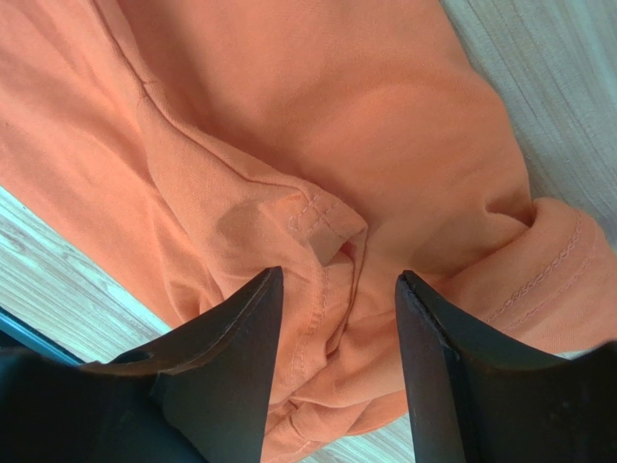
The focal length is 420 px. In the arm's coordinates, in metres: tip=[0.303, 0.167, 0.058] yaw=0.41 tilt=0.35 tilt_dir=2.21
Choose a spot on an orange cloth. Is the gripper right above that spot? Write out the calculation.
Orange cloth: pixel (162, 89)
Where the gripper would land: (338, 267)
Gap right in the picture ≈ -0.061 m
Gap up in the picture ≈ 0.061 m
Picture right, in the arm's axes = (cos(yaw), sin(yaw)) = (cos(0.41), sin(0.41)) = (0.917, 0.399)
Picture up, in the arm's axes = (-sin(yaw), cos(yaw)) = (-0.399, 0.917)
Move = gap right * picture right + gap up * picture up = -0.061 * (0.917, 0.399) + 0.061 * (-0.399, 0.917) = (-0.080, 0.032) m
New position = tip + move = (0.303, 0.167) + (-0.080, 0.032) = (0.223, 0.199) m
Length of the move = sqrt((-0.080)^2 + 0.032^2) = 0.086 m
Lined up (within 0.02 m)? 0.086 >= 0.02, so no
